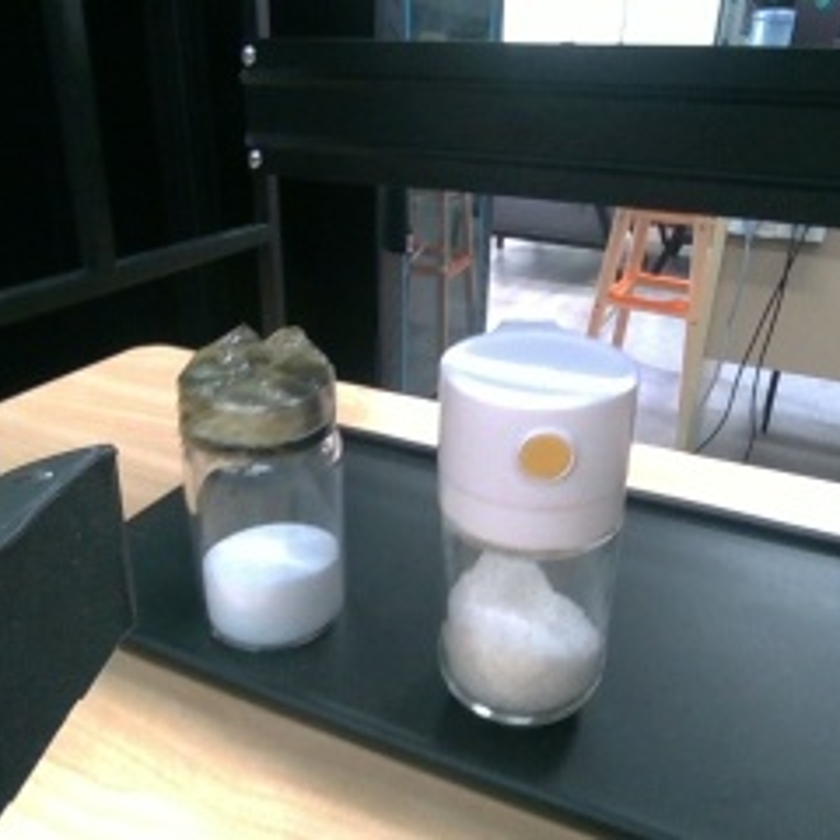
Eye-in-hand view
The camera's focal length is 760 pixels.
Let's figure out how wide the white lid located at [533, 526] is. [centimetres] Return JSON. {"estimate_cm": 5.3}
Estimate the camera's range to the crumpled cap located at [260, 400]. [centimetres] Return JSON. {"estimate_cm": 25.5}
